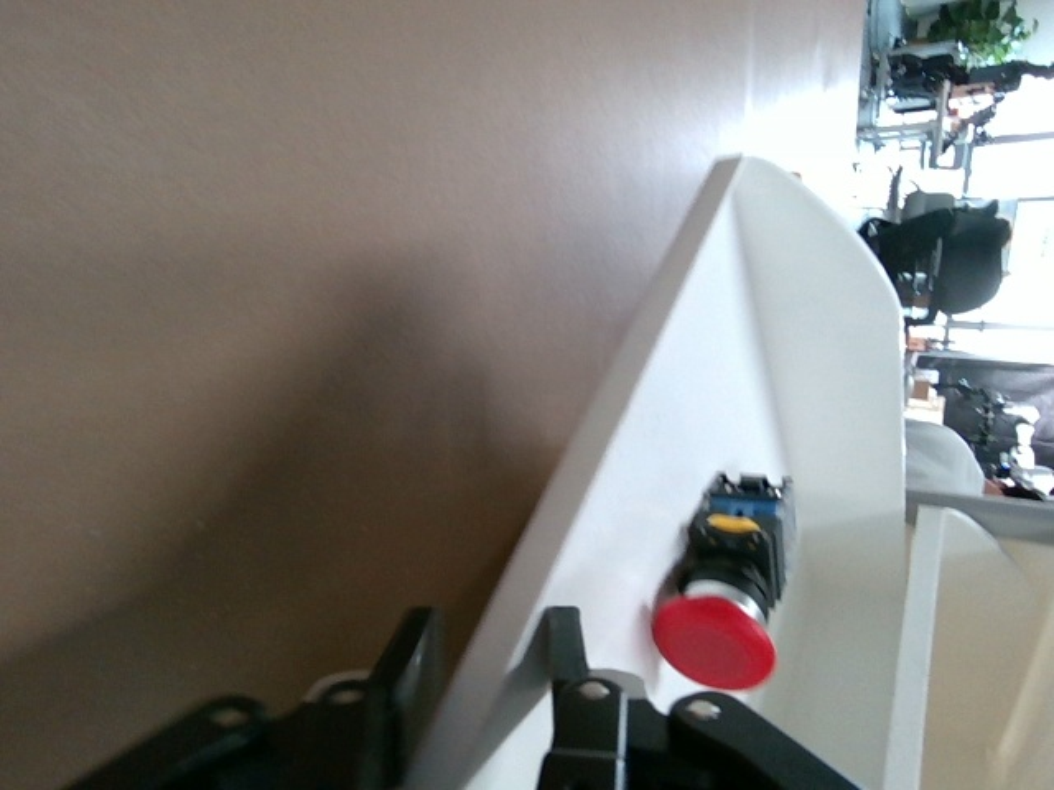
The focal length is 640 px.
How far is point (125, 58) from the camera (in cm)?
18.6
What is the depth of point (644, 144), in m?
0.48
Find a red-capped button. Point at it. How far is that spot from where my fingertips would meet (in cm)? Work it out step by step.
Where the fingertips would meet: at (492, 643), depth ≈ 16.4 cm
Red-capped button: at (708, 637), depth ≈ 20.0 cm
Forward = object depth − fingertip depth = 20.0 − 16.4 = 3.6 cm
Right of the fingertips ≈ 6.6 cm
Down from the fingertips ≈ 1.2 cm
Straight-line distance = √(forward² + right² + down²) = √(3.6² + 6.6² + 1.2²) = 7.6 cm
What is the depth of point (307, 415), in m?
0.26
